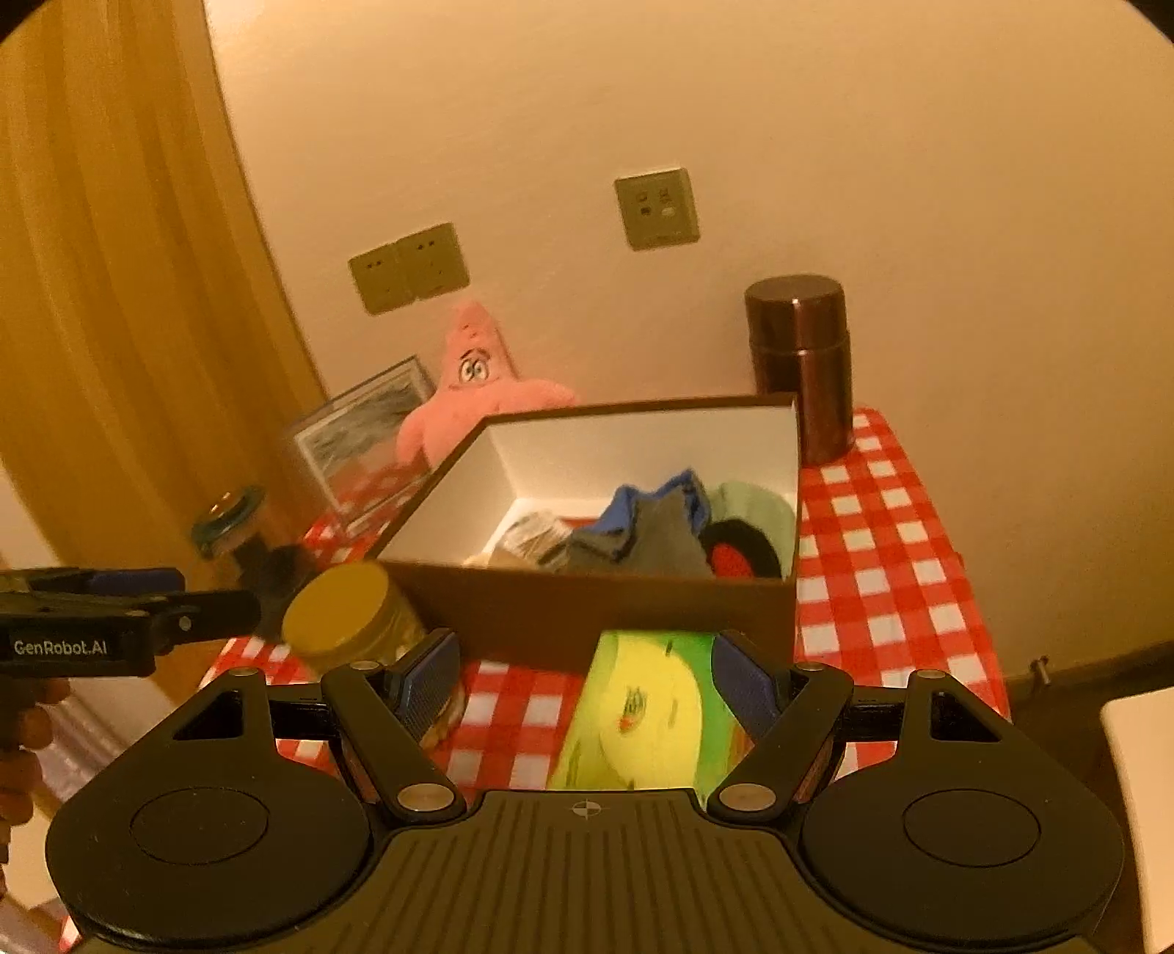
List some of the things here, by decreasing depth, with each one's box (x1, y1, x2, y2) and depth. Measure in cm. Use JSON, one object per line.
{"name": "green wall socket", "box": [349, 244, 415, 315], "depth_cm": 68.1}
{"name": "picture frame", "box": [289, 356, 435, 535], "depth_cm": 67.4}
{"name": "green wall socket", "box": [395, 222, 470, 299], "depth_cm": 65.8}
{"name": "pink starfish plush toy", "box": [396, 302, 577, 467], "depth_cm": 65.7}
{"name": "brown cardboard box", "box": [371, 395, 800, 673], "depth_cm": 61.4}
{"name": "green wall socket", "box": [615, 168, 700, 250], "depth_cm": 56.7}
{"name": "dark brown thermos", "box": [745, 274, 853, 465], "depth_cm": 50.0}
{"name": "gray blue cloth", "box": [582, 469, 710, 536], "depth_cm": 49.3}
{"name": "gray blue cloth", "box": [564, 486, 713, 578], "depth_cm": 45.6}
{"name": "jar with yellow lid", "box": [282, 561, 464, 749], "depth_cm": 35.7}
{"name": "green yellow box", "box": [548, 631, 749, 804], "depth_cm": 29.6}

